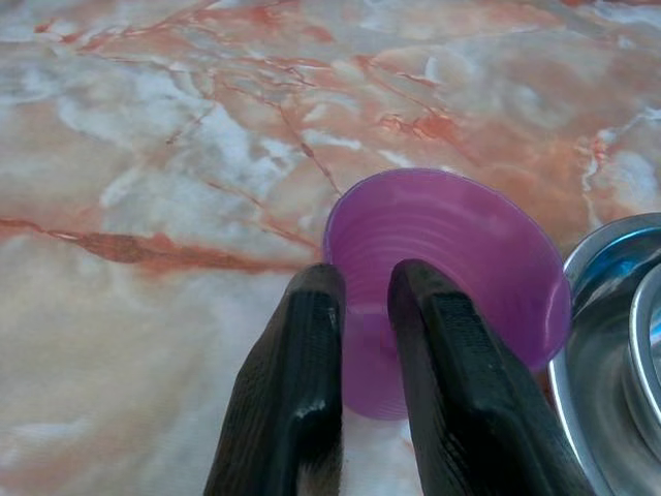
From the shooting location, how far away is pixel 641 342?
0.156 meters

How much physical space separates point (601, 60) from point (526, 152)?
0.507 feet

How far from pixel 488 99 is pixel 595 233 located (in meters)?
0.149

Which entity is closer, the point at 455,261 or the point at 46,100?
the point at 455,261

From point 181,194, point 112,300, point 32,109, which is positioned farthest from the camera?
point 32,109

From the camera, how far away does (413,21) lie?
0.356 metres

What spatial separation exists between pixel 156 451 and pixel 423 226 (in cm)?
13.2

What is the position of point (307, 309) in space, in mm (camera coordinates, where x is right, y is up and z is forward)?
(-5, -11, 74)

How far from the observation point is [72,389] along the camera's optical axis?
17.0 centimetres

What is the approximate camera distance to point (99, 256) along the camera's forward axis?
0.669 ft

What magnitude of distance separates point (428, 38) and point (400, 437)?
30.4 cm

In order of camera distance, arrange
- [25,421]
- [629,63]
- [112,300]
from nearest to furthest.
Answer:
[25,421], [112,300], [629,63]

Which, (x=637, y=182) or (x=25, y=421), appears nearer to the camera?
(x=25, y=421)

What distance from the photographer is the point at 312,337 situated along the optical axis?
0.067m

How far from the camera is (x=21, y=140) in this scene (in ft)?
0.788

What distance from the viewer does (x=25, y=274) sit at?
195 millimetres

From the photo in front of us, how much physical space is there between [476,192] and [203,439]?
0.139m

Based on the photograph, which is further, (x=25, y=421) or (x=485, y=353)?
(x=25, y=421)

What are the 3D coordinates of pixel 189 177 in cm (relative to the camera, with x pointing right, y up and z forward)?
(-8.1, 4.0, 23.6)

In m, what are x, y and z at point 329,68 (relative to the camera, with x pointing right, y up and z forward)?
(-0.003, 0.130, 0.306)

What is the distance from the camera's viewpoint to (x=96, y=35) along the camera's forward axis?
11.84 inches

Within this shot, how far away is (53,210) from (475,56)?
31.2 centimetres

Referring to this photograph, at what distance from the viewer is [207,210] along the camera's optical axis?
0.225m
